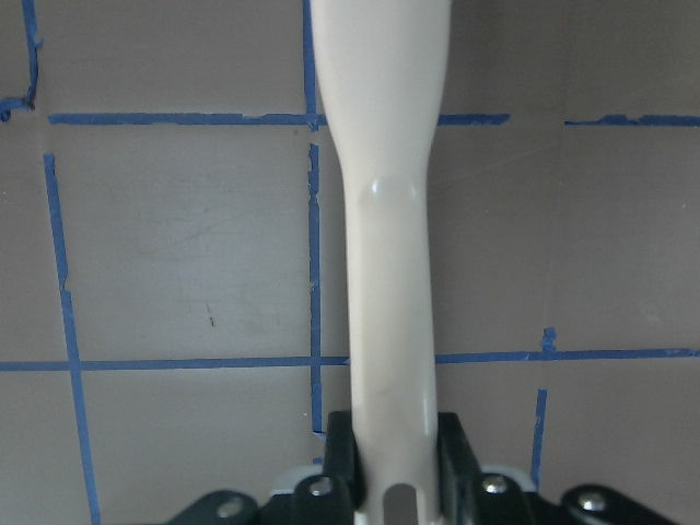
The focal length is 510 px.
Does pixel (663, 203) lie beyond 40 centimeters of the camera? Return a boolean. True
